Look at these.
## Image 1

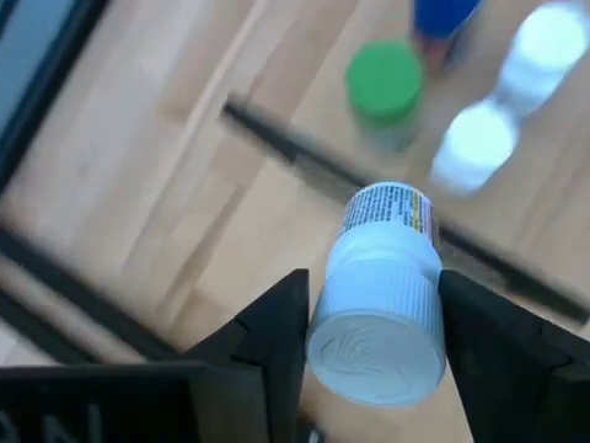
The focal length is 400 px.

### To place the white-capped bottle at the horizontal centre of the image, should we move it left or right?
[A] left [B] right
A

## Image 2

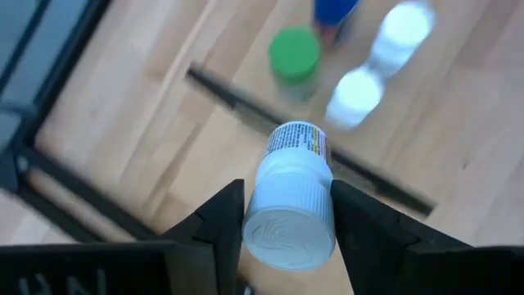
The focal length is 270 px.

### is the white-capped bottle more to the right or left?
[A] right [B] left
A

